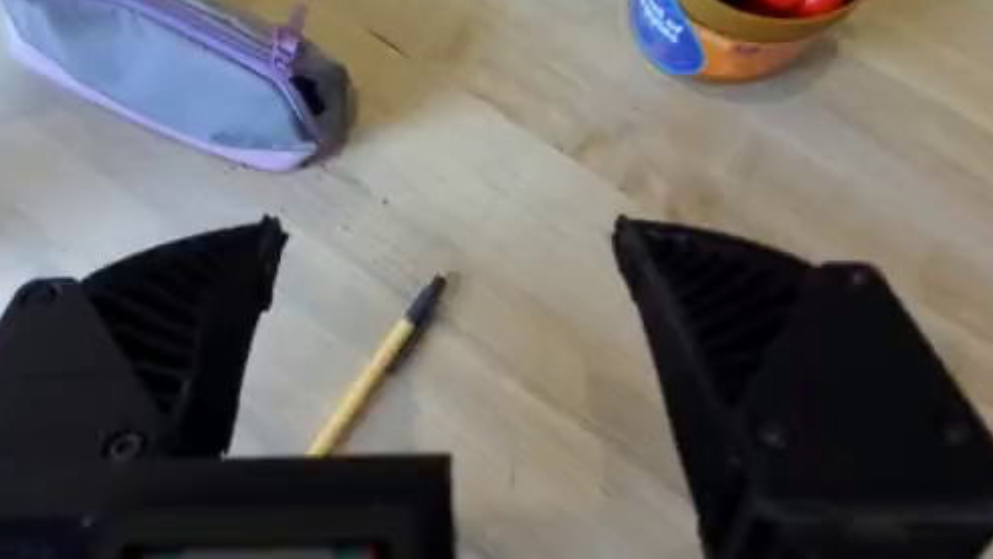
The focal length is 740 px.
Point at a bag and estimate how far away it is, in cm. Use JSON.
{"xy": [212, 75], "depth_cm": 40.5}
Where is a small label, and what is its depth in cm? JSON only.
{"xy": [660, 23], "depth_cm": 46.0}
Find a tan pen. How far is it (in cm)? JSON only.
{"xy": [404, 336], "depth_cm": 42.4}
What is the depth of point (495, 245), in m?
0.456
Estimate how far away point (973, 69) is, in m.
0.516
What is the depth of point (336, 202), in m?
0.463
